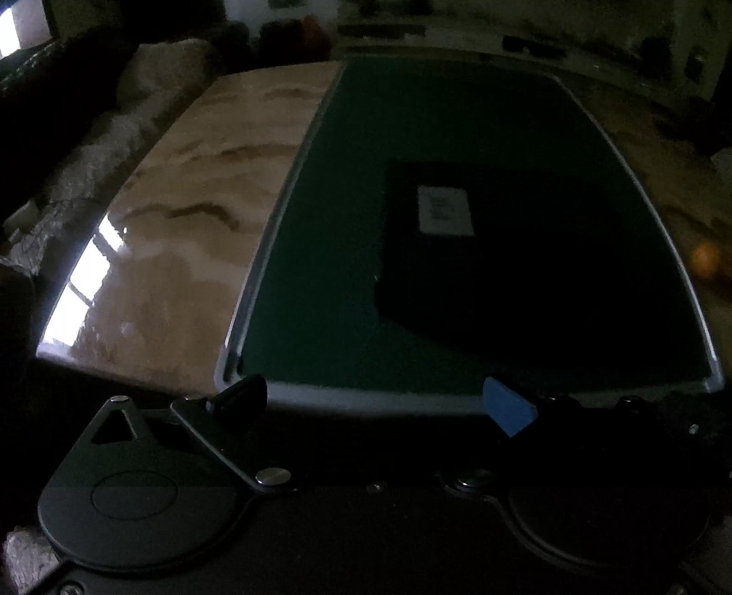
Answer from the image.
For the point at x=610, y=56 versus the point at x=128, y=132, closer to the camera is the point at x=128, y=132.
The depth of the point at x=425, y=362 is 11 inches.
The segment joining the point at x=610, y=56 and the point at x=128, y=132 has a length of 101 inches.
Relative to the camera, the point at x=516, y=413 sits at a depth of 4 inches.
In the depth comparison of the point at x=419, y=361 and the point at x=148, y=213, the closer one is the point at x=419, y=361.
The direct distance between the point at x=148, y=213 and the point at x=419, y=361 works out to 18 inches.
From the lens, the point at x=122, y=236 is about 16 inches away.
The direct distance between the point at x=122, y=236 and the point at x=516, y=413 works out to 21 inches.
